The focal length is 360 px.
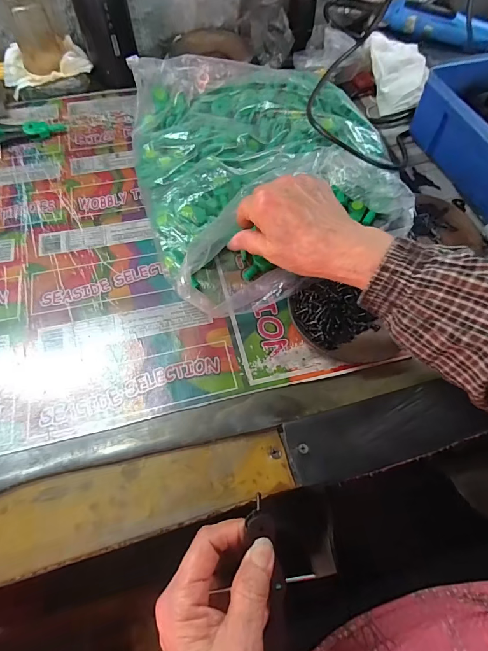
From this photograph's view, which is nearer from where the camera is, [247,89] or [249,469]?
[249,469]

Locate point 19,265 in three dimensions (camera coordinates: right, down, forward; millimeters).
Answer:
(-224, -60, 355)

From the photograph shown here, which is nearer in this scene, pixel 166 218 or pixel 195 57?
pixel 166 218

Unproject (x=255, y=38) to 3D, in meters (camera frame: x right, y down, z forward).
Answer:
(0.017, -0.436, 0.539)

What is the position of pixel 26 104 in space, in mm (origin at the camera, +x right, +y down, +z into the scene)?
(-297, -301, 484)

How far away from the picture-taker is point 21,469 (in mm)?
264

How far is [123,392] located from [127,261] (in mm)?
139

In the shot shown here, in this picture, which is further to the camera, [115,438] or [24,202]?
[24,202]

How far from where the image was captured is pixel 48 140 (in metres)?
0.45

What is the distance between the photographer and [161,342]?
319 millimetres

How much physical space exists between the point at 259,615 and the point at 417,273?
0.764ft

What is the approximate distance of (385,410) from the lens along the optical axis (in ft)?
0.96

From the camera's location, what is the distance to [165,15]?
52.1 cm

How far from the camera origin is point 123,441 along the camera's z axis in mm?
277

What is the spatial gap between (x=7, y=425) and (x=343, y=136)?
0.42m

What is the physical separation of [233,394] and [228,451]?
4.5 cm

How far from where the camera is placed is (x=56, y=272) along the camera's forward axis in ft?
1.16

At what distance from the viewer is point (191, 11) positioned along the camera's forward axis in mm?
521

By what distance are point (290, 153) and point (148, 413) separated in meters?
0.31

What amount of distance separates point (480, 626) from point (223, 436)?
220 mm

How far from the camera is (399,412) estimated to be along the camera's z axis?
291mm

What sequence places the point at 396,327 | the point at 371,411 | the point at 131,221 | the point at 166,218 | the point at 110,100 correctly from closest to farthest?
the point at 396,327, the point at 371,411, the point at 166,218, the point at 131,221, the point at 110,100

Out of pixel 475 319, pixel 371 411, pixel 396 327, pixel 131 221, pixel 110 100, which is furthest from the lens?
pixel 110 100
